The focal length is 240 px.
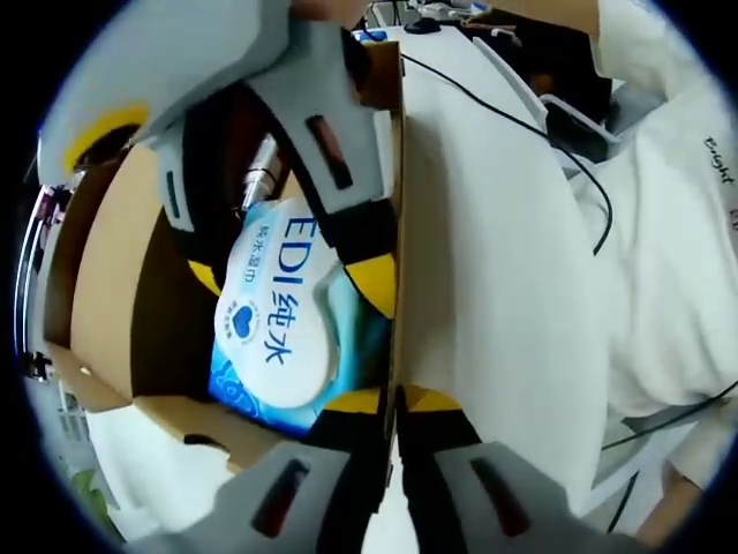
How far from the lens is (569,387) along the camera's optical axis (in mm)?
130

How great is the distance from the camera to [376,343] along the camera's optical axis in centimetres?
11.6

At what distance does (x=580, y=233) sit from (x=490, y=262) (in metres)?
0.102

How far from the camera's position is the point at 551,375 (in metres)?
0.135

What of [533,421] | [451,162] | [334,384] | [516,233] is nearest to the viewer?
[334,384]

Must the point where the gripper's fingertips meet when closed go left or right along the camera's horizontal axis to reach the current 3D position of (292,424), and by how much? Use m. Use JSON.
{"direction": "left", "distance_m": 0.042}

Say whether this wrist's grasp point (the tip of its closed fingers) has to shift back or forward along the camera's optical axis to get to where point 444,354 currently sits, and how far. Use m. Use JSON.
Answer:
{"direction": "forward", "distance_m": 0.026}

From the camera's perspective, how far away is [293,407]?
0.324ft

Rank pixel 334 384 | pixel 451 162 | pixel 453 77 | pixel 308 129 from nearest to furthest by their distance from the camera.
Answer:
pixel 308 129 < pixel 334 384 < pixel 451 162 < pixel 453 77

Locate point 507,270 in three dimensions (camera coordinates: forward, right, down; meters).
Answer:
(0.161, 0.091, -0.009)

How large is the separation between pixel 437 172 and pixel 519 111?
169mm

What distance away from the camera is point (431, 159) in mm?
195

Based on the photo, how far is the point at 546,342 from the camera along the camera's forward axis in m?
0.143

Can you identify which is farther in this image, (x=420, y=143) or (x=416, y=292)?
(x=420, y=143)

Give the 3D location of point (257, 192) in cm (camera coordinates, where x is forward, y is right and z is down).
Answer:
(17.8, -10.6, -7.6)

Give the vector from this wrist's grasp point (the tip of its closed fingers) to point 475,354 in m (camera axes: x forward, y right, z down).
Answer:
(0.024, 0.064, -0.003)

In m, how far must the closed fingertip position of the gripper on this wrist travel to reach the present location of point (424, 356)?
0.041

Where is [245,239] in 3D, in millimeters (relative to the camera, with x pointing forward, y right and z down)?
(121, -78, -24)

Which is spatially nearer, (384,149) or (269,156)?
(384,149)

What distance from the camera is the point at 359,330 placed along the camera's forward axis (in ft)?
0.357

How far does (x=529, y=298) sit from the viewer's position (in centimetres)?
15.3

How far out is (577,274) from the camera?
152mm

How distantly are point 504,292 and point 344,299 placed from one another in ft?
0.372

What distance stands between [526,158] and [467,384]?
212 mm

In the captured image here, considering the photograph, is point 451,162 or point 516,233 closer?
point 516,233

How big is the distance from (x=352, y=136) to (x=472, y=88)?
11.63 inches

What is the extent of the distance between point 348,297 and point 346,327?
0.014 meters
